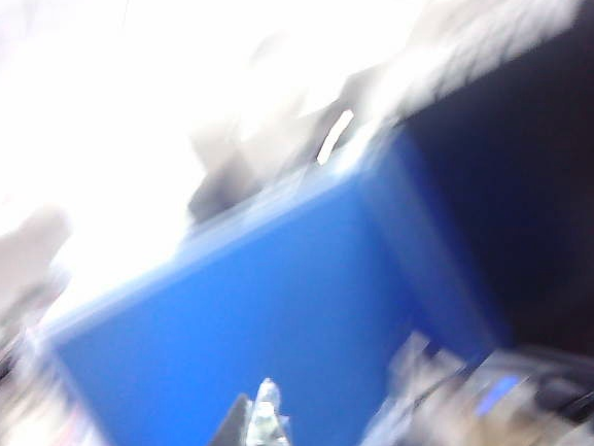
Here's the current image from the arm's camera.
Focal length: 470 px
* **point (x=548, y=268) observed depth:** 478 millimeters
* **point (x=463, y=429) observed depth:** 582 millimeters
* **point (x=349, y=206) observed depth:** 784 millimeters
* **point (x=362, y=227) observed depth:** 793 millimeters
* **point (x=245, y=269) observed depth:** 691 millimeters
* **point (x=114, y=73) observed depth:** 3308 millimeters
